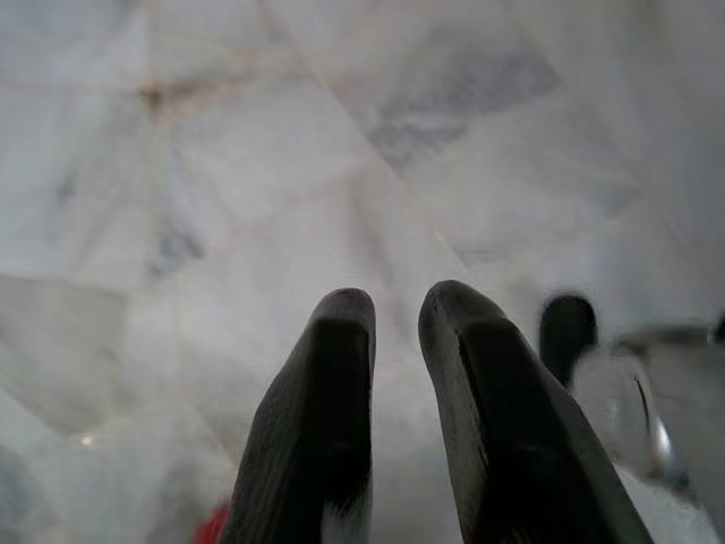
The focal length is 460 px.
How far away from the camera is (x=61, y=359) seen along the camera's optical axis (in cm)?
82.3

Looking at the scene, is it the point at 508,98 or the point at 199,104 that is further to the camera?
the point at 199,104

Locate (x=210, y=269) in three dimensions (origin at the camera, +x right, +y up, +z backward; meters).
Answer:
(-0.244, 0.001, -0.728)

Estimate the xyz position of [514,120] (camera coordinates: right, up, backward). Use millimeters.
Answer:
(209, 207, -635)

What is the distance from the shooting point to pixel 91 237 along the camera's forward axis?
0.80 m

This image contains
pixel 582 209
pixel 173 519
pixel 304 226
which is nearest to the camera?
pixel 582 209

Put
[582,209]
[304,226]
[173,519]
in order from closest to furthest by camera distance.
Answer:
1. [582,209]
2. [304,226]
3. [173,519]

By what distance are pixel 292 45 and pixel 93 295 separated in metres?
0.54

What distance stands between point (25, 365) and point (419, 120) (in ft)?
2.70

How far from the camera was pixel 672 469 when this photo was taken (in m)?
0.24

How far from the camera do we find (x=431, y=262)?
66.1 cm

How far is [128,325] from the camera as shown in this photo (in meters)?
0.78

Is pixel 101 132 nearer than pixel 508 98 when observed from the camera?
No

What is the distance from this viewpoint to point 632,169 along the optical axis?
60.8 cm

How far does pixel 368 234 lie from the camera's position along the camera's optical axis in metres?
0.68

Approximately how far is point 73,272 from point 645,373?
87.7 centimetres

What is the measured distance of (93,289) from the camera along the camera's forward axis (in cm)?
80.3

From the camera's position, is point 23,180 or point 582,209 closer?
point 582,209

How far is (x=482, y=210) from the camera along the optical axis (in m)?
0.65

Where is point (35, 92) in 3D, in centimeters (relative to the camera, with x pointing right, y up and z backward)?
(-59.9, 32.4, -83.4)

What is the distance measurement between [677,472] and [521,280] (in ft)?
1.35

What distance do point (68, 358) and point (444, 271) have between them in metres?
0.68

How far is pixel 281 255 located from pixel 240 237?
0.07 m
